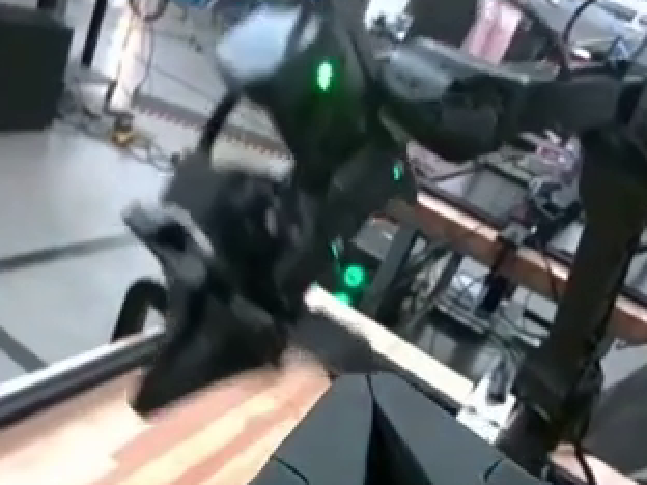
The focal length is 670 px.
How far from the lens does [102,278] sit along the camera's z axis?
2.463 m

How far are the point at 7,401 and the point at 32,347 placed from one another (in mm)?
1564

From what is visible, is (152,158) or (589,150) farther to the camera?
(152,158)

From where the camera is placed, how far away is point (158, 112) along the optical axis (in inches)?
175.31

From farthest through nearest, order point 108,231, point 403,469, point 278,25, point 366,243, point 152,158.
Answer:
point 152,158, point 108,231, point 366,243, point 278,25, point 403,469

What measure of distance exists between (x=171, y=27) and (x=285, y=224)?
15.135ft

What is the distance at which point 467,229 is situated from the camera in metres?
1.754

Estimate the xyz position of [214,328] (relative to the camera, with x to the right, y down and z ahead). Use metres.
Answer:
(-0.058, 0.046, 0.351)

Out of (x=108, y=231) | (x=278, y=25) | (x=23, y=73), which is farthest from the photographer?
(x=23, y=73)

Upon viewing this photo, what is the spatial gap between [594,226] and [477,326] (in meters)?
2.119

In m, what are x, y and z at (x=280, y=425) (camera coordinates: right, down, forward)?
(-0.043, 0.183, 0.659)

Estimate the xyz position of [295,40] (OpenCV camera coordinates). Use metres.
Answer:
(-0.014, -0.097, 0.330)

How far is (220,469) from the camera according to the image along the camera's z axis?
0.571 meters

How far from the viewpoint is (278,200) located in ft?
1.183

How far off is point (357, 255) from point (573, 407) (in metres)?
1.560

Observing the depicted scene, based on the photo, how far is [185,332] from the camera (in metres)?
0.351

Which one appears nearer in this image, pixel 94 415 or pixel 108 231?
pixel 94 415

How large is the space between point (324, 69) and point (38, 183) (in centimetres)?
291.9

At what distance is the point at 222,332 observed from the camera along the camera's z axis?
0.352 meters

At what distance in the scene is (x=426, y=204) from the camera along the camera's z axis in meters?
1.794

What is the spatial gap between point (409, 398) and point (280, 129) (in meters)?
0.275

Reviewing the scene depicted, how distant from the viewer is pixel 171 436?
23.04 inches

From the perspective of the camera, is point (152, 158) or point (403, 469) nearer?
point (403, 469)
